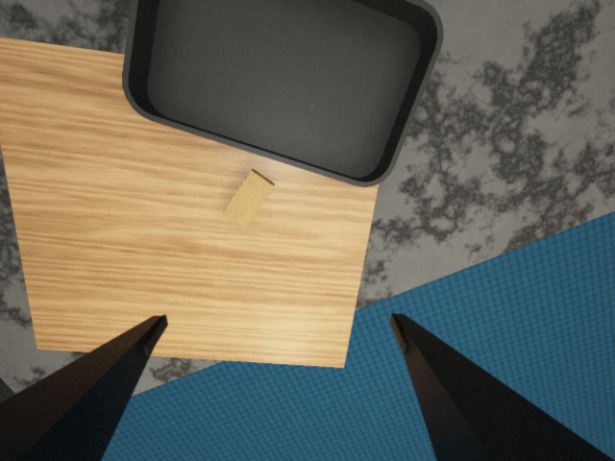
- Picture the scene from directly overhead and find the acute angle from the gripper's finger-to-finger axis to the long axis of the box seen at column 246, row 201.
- Approximately 54 deg.
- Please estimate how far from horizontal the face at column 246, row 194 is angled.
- Approximately 0 deg.
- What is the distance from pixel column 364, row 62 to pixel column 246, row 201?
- Approximately 8 in.
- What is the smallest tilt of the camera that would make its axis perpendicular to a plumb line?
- Approximately 72 deg.
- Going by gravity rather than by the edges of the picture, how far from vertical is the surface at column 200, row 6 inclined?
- Approximately 90 deg.
